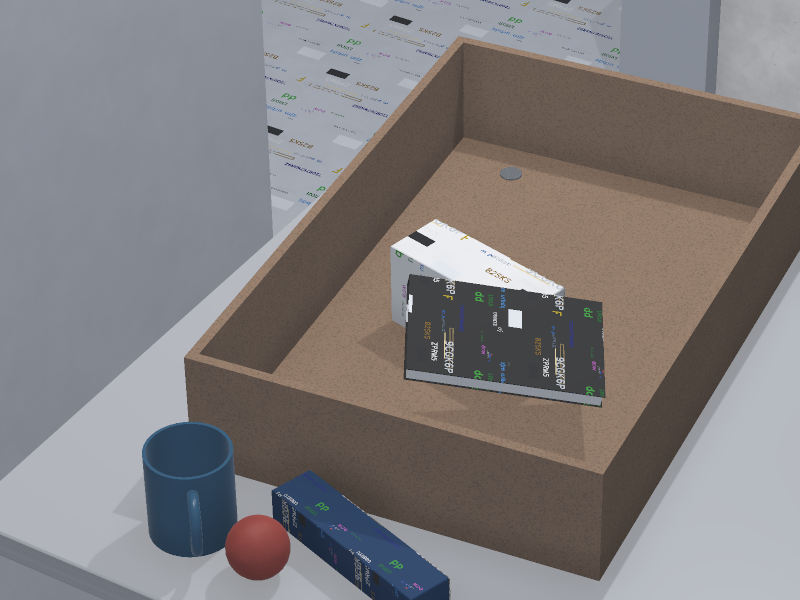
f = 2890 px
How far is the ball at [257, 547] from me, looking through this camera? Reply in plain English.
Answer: The distance from the camera to the ball at [257, 547] is 2.47 m.
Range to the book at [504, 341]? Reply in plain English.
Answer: The camera depth at the book at [504, 341] is 2.61 m.
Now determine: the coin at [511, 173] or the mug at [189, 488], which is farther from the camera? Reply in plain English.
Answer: Comparing the mug at [189, 488] and the coin at [511, 173], the more distant object is the coin.
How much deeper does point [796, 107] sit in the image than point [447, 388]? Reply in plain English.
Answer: In this image, point [796, 107] is behind point [447, 388] by roughly 1.51 m.
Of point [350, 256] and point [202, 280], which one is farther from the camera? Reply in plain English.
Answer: For point [202, 280] versus point [350, 256], the deeper object is point [202, 280].
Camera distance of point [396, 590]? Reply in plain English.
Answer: From the viewpoint of this photo, point [396, 590] is 2.44 m away.
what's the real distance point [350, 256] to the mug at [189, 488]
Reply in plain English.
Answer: The actual distance between point [350, 256] and the mug at [189, 488] is close to 0.44 m.
